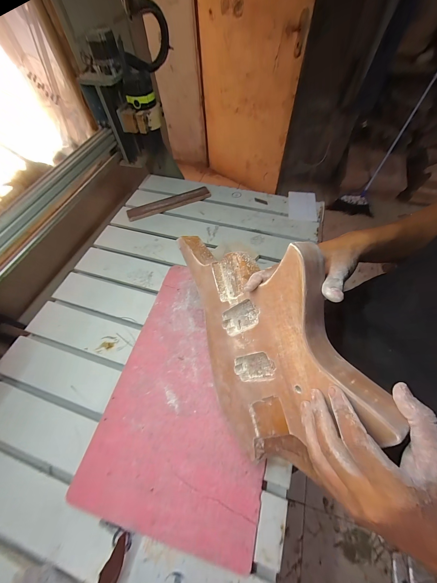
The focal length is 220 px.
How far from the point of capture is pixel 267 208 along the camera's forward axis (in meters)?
0.773

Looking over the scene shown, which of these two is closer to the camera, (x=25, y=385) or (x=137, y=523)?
(x=137, y=523)

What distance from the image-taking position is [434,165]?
5.425 ft

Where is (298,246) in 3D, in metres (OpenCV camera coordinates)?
(0.088, -0.050, 0.241)

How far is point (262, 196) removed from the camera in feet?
2.641

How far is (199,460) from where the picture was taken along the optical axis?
41.3cm

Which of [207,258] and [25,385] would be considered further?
[25,385]

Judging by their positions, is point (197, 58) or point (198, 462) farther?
point (197, 58)

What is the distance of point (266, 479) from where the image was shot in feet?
1.318

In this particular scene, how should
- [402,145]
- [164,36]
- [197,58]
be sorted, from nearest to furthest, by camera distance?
[164,36], [197,58], [402,145]

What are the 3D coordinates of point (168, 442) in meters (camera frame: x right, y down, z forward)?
(-0.097, 0.294, 0.425)

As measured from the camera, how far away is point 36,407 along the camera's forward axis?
1.537 ft

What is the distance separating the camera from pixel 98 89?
582 mm

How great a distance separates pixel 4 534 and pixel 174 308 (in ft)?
1.612

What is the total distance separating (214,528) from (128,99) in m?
0.971

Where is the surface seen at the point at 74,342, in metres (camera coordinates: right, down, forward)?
(-0.362, 0.126, 0.547)

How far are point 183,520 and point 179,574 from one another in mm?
65

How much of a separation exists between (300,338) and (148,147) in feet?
2.517

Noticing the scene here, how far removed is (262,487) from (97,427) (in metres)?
0.336

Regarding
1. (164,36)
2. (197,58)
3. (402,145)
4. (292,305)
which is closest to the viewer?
(292,305)

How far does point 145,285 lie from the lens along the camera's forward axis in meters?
0.627

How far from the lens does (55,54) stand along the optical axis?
0.672m

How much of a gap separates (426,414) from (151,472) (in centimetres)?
43.3
